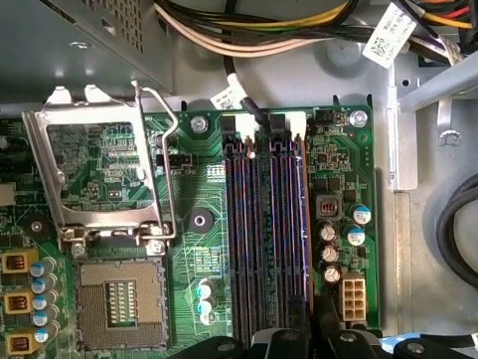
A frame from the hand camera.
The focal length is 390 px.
Q: Planning a pinch grasp: is the CPU socket at (115, 302) narrower than the 0.07 metres finger gap?
A: Yes
Q: How far off is the ram at (303, 223) from whoever took this picture, in metres? Answer in a sentence.
A: The image puts the ram at (303, 223) at a depth of 0.170 metres.
Q: distance camera the CPU socket at (115, 302)
(in metres) Answer in a sentence.
A: Looking through the camera, the CPU socket at (115, 302) is about 0.179 metres away.
